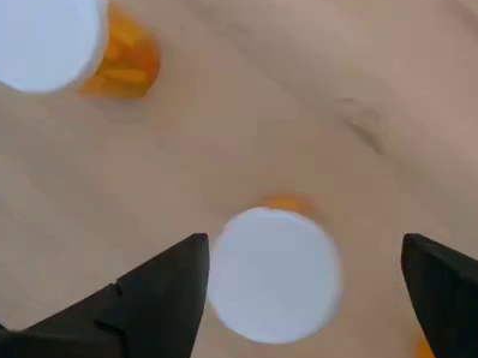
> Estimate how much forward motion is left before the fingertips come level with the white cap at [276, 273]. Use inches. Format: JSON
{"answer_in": 0.4}
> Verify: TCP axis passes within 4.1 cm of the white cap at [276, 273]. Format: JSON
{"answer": true}
